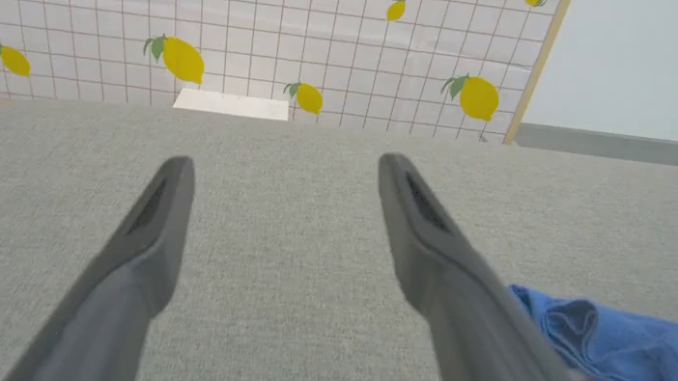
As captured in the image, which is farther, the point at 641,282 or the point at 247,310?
the point at 641,282

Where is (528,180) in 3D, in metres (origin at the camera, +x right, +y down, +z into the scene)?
(0.145, -0.009, 0.395)

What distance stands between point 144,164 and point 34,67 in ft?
2.222

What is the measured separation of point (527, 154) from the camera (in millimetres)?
436

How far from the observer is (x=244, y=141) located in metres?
0.368

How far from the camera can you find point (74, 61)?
79.8 centimetres

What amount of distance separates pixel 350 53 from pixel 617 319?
65.8 cm

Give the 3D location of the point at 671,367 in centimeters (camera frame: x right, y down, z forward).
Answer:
(14.9, 7.9, 24.3)

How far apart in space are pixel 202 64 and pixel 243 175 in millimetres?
571

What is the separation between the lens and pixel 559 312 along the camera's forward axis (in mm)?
263

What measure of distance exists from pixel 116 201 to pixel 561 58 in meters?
1.021

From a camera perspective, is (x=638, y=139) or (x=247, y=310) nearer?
(x=247, y=310)

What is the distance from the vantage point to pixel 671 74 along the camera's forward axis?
109.8cm

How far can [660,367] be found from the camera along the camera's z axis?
0.248 m

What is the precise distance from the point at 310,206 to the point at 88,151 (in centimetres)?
16.6

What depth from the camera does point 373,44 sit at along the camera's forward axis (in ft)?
2.717

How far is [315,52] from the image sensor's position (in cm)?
82.8

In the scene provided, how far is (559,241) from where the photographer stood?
0.333 meters

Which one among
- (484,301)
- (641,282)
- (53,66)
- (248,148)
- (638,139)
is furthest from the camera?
(638,139)

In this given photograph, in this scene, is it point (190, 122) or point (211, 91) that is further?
point (211, 91)

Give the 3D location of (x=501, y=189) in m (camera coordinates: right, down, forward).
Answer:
(0.119, -0.002, 0.376)

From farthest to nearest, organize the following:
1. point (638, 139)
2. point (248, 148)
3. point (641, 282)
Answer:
point (638, 139) → point (248, 148) → point (641, 282)

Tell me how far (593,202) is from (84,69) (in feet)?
2.687
